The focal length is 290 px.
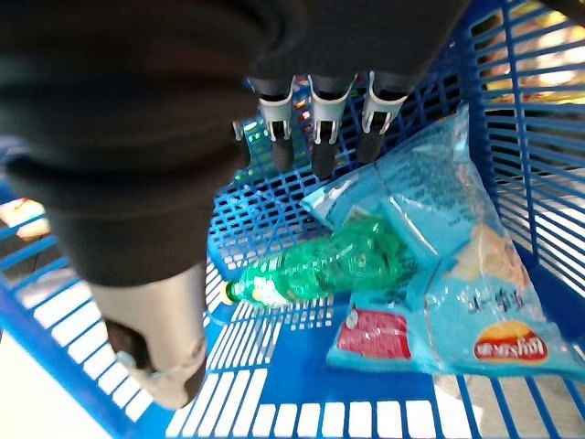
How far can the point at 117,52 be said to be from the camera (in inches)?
1.77

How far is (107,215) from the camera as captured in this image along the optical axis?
0.06 meters

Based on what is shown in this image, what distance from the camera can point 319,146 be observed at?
0.620 ft

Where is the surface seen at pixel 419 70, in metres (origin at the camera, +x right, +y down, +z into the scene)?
(0.042, -0.049, 0.088)

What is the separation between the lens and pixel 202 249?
0.08 meters

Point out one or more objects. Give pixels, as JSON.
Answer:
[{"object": "light blue chip bag", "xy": [447, 292]}, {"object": "green plastic bottle", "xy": [320, 266]}]

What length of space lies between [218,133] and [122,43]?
2.6 centimetres

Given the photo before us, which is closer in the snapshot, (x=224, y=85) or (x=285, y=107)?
(x=224, y=85)

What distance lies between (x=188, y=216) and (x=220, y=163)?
16mm

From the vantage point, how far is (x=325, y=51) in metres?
0.08

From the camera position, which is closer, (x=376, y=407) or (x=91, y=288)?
(x=91, y=288)

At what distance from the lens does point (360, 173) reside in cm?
21.6

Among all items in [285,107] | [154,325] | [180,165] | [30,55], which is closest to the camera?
[30,55]

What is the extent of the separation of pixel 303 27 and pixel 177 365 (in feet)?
0.35

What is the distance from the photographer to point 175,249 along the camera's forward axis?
0.250 feet

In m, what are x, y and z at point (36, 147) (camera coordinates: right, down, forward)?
(-0.045, -0.016, 0.054)

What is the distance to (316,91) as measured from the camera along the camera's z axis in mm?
141

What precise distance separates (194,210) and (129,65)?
34mm
